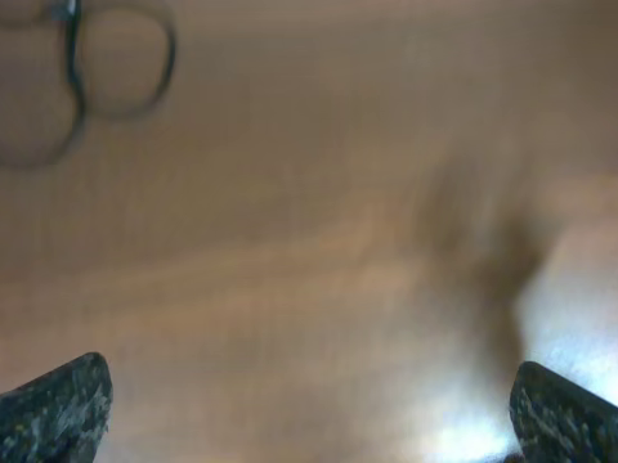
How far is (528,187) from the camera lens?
549 mm

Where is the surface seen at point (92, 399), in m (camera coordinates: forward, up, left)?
(0.088, -0.035, 0.045)

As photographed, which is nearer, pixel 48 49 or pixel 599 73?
pixel 48 49

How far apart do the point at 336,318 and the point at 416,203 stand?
0.575 ft

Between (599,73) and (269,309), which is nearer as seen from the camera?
(269,309)

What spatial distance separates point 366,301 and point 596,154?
0.392 m

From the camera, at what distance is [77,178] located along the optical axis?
1.587 ft

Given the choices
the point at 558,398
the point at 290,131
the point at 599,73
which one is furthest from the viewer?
the point at 599,73

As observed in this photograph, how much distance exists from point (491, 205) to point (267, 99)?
319 mm

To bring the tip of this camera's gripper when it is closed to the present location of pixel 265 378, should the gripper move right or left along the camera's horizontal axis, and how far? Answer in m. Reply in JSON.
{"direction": "left", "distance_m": 0.051}

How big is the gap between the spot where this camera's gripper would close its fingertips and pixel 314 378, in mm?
407

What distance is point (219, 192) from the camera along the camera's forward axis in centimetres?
50.0

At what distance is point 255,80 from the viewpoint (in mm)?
528

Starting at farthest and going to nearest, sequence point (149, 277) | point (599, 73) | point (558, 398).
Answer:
point (599, 73), point (149, 277), point (558, 398)

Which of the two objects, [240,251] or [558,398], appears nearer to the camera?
[558,398]

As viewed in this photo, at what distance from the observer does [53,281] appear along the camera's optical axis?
46.4cm

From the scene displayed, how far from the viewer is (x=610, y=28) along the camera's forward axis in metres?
0.606

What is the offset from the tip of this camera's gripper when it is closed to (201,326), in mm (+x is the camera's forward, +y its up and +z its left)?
(379, -73, 123)

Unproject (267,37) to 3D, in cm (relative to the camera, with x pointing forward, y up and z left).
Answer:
(53.9, 24.9, 5.4)

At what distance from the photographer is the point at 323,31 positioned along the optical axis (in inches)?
21.63

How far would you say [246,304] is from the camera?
484 mm

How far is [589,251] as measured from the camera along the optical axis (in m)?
0.545

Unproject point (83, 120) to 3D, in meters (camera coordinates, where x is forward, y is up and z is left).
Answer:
(0.495, 0.131, 0.265)

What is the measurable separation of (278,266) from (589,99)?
50.2 centimetres

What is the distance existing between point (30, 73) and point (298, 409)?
500 millimetres

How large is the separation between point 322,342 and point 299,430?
100 mm

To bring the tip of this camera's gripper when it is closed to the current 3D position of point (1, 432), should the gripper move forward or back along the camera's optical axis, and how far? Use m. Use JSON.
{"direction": "back", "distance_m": 0.032}
